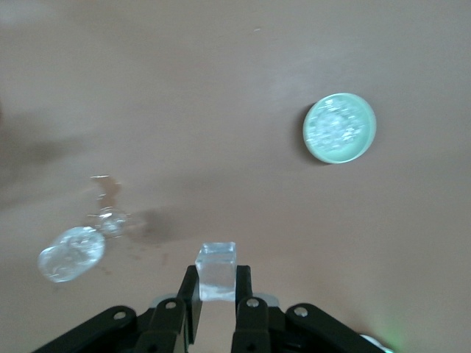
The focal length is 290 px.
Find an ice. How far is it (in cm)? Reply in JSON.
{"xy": [216, 260], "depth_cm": 15.0}
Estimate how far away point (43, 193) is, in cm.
62.8
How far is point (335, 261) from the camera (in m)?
0.654
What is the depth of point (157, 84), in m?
0.585
